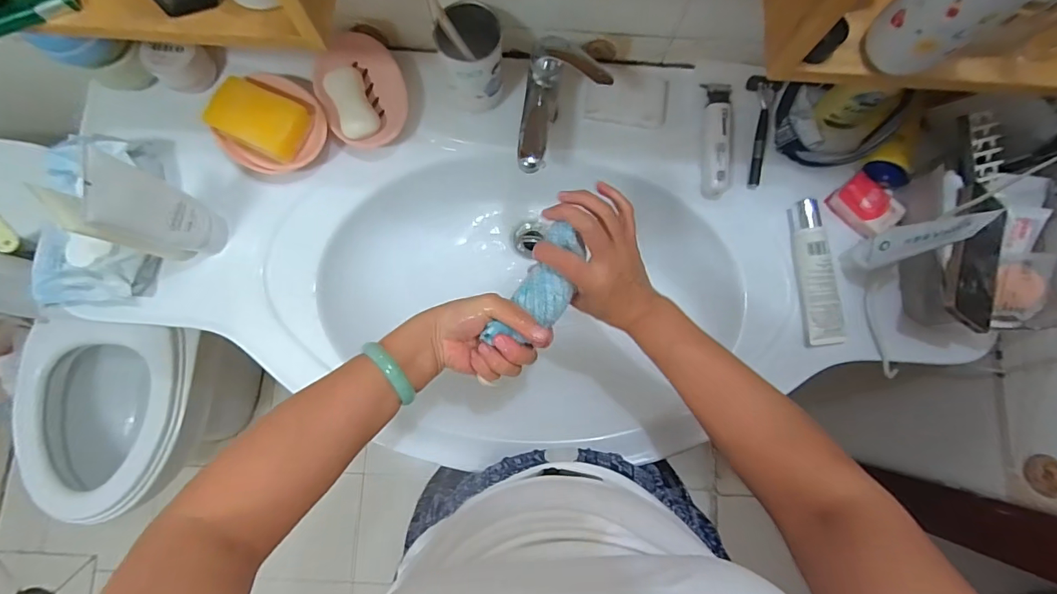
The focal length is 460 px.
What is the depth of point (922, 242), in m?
0.501
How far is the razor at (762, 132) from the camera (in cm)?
60.1
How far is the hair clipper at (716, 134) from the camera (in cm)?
60.3
